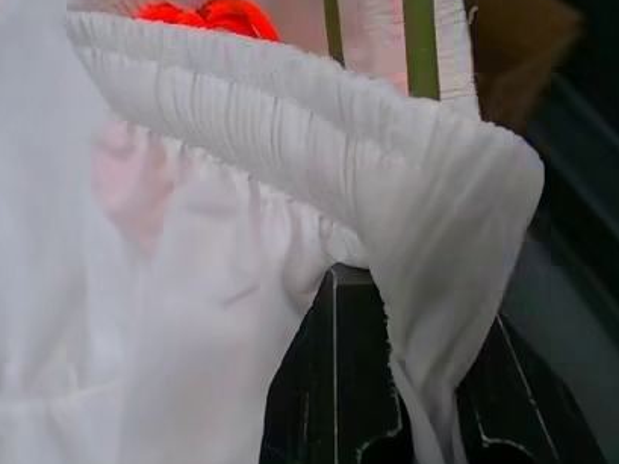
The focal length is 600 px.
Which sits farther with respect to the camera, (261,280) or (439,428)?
(261,280)

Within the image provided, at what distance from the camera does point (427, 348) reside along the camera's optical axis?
6.4 cm

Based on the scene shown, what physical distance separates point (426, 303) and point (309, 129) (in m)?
0.027

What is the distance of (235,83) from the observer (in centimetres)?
8.7

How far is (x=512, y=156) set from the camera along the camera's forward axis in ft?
0.195

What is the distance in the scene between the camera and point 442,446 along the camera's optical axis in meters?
0.062

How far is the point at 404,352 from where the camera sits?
6.4 cm

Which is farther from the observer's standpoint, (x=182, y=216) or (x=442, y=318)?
(x=182, y=216)

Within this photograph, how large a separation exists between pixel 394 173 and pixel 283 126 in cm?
2.1

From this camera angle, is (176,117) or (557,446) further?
(176,117)

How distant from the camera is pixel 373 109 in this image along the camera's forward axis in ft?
0.213

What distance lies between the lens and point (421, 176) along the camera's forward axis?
0.063 metres

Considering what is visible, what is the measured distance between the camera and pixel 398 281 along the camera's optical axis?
65 mm

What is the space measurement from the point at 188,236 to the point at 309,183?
1.34 inches

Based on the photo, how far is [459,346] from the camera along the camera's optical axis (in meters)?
0.063

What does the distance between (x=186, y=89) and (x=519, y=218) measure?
0.178 ft

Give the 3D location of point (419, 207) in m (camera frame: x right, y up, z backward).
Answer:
(0.012, 0.003, -0.063)

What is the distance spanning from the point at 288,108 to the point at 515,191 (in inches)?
1.26

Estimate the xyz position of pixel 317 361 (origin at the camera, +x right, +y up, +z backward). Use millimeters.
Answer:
(1, -14, -64)

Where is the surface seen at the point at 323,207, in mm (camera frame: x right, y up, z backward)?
(2, 3, -79)

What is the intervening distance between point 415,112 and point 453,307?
0.021 m
